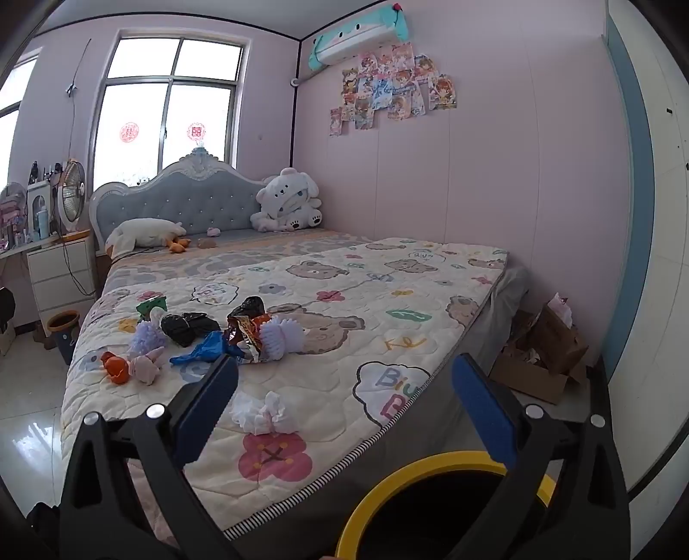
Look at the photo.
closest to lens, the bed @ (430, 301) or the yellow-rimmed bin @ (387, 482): The yellow-rimmed bin.
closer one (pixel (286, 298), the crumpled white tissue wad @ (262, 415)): The crumpled white tissue wad @ (262, 415).
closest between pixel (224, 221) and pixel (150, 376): Pixel (150, 376).
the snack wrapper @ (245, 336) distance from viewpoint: 375 millimetres.
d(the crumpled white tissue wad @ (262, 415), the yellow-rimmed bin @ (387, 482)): 161 millimetres.
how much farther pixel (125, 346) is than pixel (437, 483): 111 millimetres.
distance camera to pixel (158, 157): 1774 millimetres.
